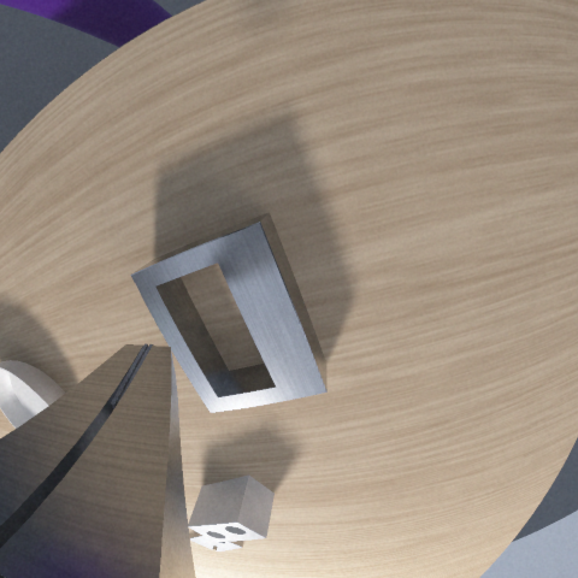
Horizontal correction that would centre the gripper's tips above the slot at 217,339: 0.021 m
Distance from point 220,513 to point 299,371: 0.168 m
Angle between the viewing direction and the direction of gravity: 24 deg
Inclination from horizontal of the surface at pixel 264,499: 90 deg
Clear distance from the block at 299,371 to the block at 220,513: 0.106 m
